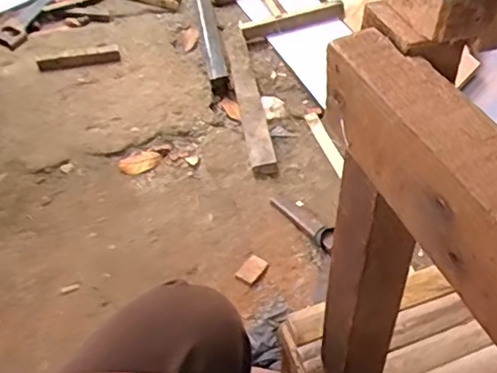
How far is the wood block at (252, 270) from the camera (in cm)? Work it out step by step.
Edge pixels: (262, 258), (242, 282)
Actual size ≈ 6.0 cm
Size in pixels = √((262 - 242)² + (282 - 258)²) = 31 px
Focal length ≈ 560 px
Depth = focal length · actual size / size in pixels = 560 · 6.0 / 31 = 108.4 cm
